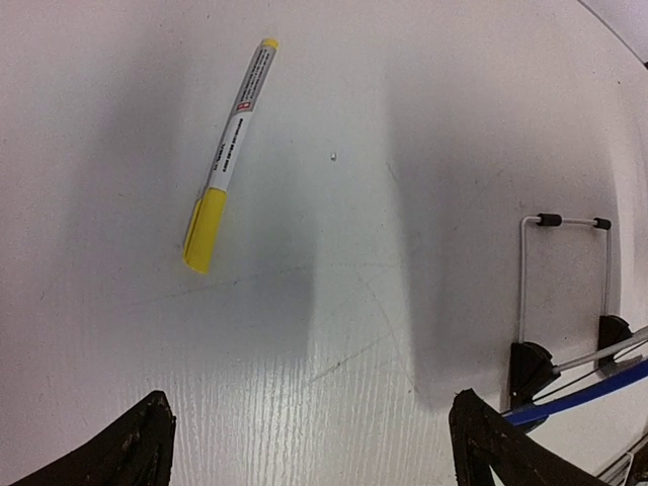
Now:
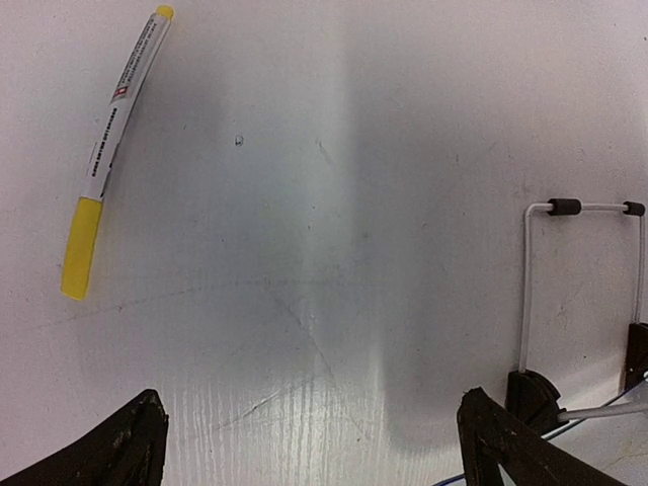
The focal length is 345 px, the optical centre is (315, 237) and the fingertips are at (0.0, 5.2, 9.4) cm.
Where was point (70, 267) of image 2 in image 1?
[198, 246]
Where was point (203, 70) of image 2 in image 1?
[302, 98]
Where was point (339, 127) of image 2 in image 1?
[400, 152]
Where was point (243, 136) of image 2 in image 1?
[336, 153]
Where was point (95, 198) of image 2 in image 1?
[223, 190]
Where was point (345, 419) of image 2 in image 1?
[401, 373]
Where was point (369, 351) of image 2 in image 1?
[418, 319]
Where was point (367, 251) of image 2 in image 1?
[419, 244]
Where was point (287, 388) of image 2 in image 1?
[362, 347]
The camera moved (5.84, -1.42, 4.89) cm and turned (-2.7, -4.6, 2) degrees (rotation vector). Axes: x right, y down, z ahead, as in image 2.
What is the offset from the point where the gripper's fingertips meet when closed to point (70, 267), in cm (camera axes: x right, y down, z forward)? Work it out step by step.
Same point in image 1: (198, 246)
Lens distortion: too large to triangulate
Depth by eye ≈ 12.2 cm
Right of the camera ≈ -10.5 cm
Down from the camera ≈ 1.3 cm
Offset = (right, down, depth) - fingertips = (-10.5, 1.3, 12.2) - (0.0, 5.2, 9.4) = (-10.5, -3.9, 2.8) cm
Between the fingers? no
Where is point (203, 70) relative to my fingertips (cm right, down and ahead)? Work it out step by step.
Same point in image 1: (302, 98)
Lens distortion: too large to triangulate
Depth by eye ≈ 14.4 cm
Right of the camera ≈ -5.3 cm
Down from the camera ≈ -7.9 cm
Offset = (right, down, depth) - fingertips = (-5.3, -7.9, 14.4) - (0.0, 5.2, 9.4) = (-5.3, -13.1, 5.0) cm
Between the fingers? no
